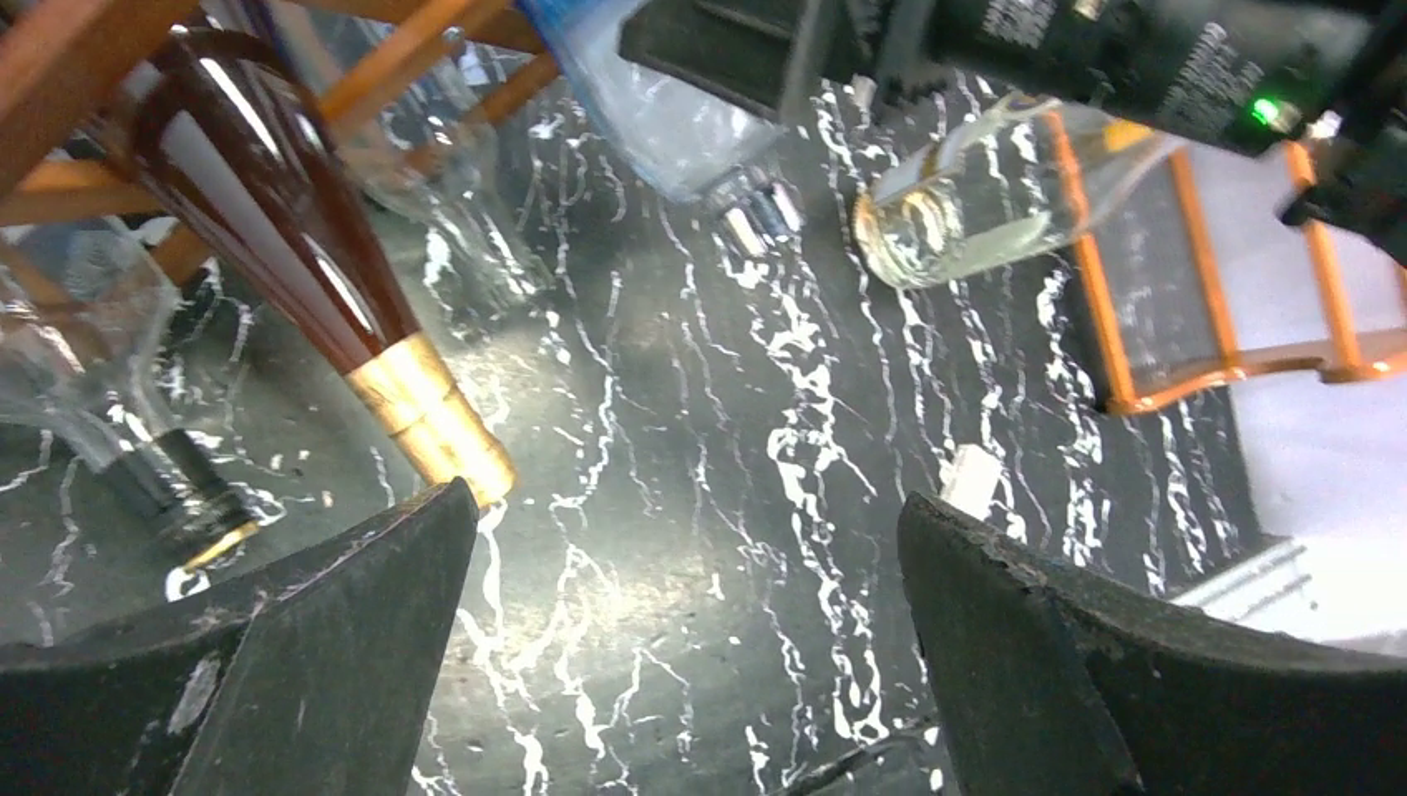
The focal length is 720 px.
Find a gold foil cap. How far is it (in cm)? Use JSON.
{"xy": [402, 385], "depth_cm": 23.1}
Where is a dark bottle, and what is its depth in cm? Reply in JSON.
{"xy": [208, 125], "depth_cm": 20.0}
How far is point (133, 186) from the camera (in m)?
0.221
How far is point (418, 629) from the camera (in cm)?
11.9
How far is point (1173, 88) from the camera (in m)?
0.202
